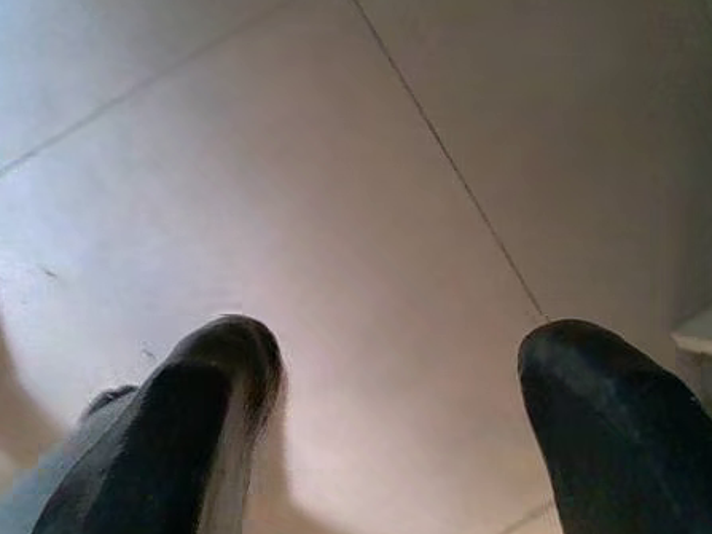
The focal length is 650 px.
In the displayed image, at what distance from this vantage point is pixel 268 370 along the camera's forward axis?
0.321 ft

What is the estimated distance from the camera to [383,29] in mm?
640

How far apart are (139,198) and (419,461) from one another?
0.39 m

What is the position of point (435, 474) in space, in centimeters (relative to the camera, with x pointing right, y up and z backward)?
(8.4, -21.9, -67.5)

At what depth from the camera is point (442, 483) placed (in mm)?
677

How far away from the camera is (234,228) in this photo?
63.3cm

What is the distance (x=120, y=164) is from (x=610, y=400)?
2.002ft

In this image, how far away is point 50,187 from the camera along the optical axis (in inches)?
23.99

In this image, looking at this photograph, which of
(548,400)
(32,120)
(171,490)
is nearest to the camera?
(171,490)

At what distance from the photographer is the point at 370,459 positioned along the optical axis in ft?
2.19

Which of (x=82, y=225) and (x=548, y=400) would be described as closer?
(x=548, y=400)

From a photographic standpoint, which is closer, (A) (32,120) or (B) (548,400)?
(B) (548,400)

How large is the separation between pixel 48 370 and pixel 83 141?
0.742 ft

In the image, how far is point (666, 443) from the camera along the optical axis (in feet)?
0.21

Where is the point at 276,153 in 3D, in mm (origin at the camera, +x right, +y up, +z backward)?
(-78, 110, -633)

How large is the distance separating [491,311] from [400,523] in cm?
24.4

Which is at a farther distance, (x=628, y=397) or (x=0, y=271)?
(x=0, y=271)

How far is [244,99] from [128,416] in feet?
1.94

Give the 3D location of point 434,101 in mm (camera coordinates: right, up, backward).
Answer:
(78, 165, -651)

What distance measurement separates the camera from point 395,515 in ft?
2.21

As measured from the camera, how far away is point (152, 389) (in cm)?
7.2

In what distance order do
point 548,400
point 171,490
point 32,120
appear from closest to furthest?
point 171,490 → point 548,400 → point 32,120

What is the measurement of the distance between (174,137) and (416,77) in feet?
0.81
